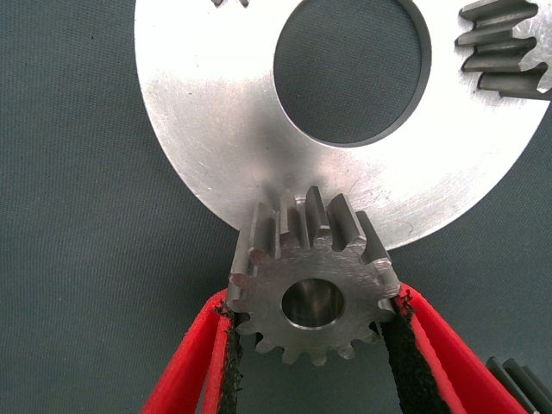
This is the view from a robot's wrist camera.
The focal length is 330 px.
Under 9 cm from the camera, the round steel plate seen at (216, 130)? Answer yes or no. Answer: no
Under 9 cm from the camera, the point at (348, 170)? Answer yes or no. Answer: no
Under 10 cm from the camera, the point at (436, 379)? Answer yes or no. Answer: yes
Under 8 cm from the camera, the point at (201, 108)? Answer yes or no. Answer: no
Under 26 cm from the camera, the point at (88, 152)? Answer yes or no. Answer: yes
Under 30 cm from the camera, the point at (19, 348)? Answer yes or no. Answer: yes
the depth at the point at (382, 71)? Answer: roughly 11.1 cm
